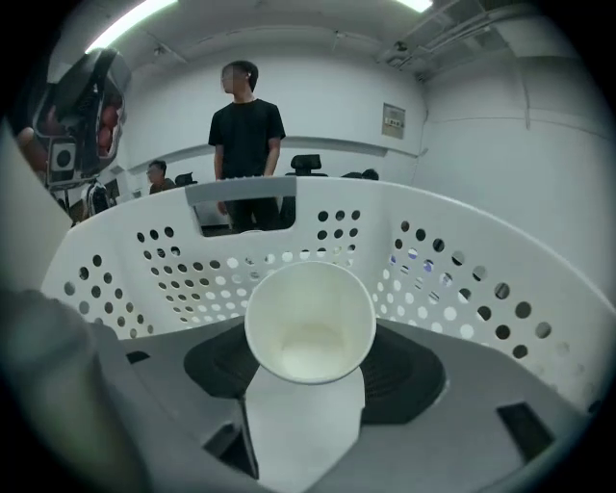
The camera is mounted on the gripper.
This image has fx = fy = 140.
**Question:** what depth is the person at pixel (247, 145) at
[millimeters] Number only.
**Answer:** 767

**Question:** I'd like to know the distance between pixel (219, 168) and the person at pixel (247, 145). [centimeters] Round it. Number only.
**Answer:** 25

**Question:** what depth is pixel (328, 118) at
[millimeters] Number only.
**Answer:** 1786

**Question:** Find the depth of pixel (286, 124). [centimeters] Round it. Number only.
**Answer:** 178

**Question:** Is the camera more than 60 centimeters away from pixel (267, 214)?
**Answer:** Yes

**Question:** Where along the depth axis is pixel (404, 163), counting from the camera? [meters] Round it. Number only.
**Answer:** 2.23

